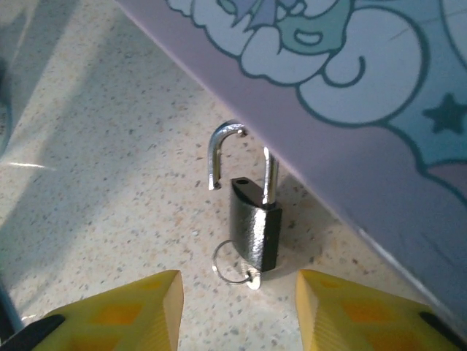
the padlock up/down from approach axis (gripper frame) - 0.5 inches up
tool tip to the padlock along axis - 1.0 inches
the padlock lateral position vs fingertips - 0.3 inches right
